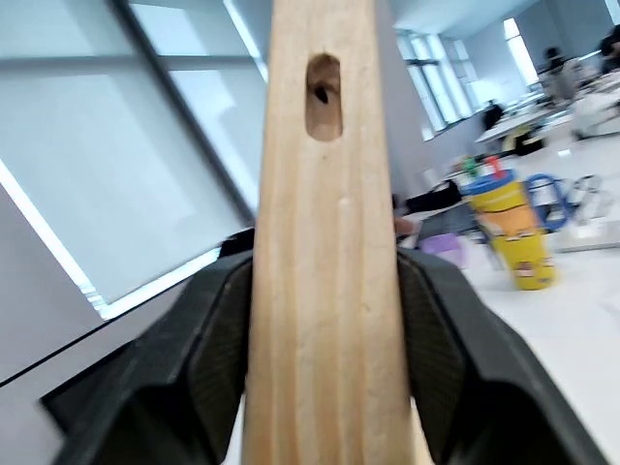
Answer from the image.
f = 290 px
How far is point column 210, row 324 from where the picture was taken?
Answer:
About 5.9 centimetres.
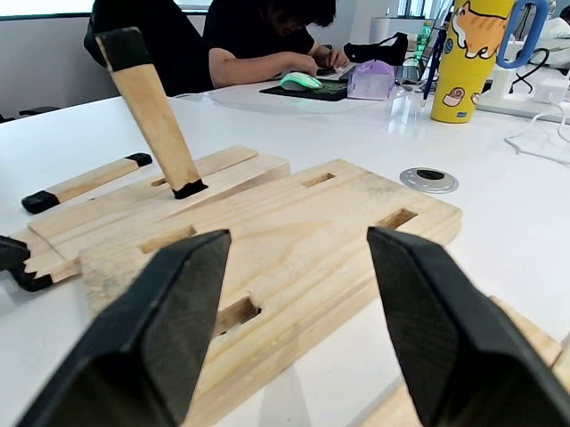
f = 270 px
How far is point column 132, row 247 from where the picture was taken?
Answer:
About 18.1 centimetres.
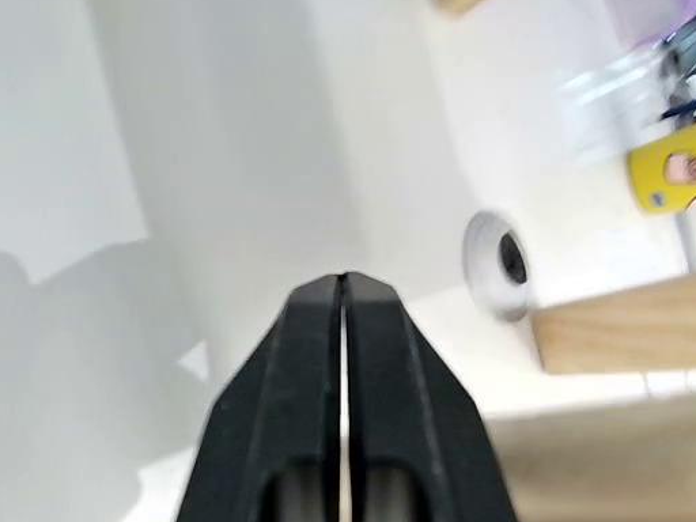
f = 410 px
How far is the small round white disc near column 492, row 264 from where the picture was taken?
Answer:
About 21.9 centimetres.
